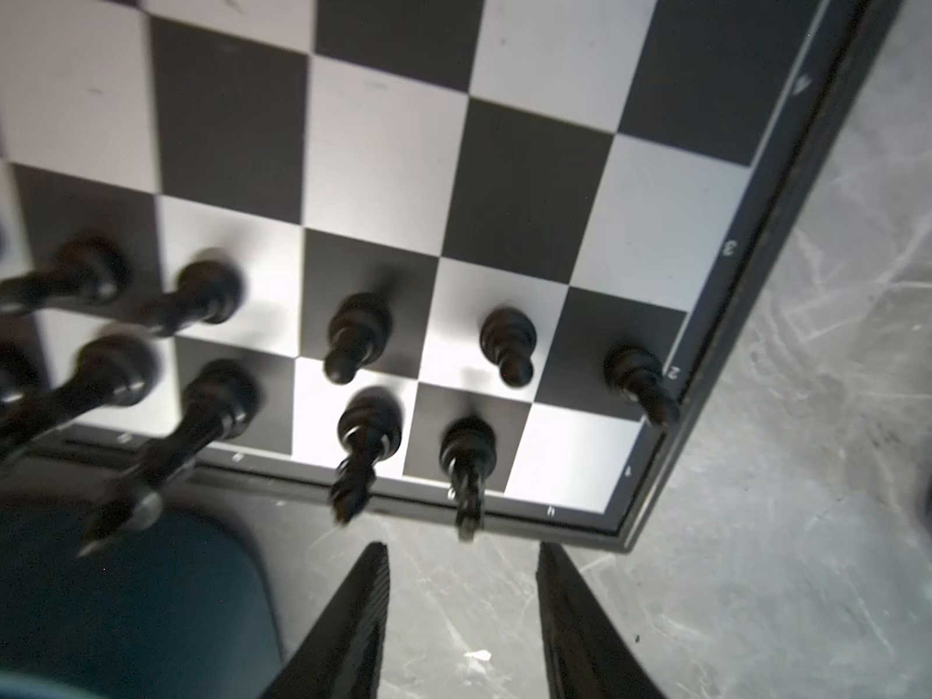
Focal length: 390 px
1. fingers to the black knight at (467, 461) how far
2.9 centimetres
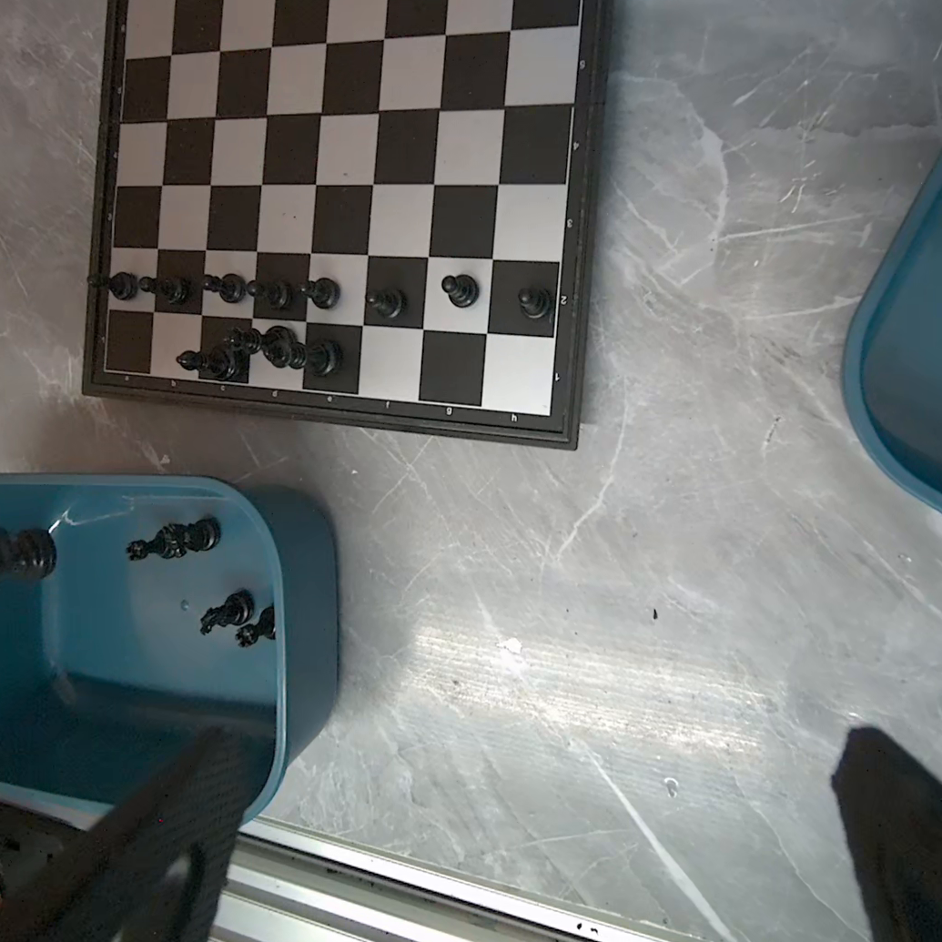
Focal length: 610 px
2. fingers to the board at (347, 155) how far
31.7 centimetres
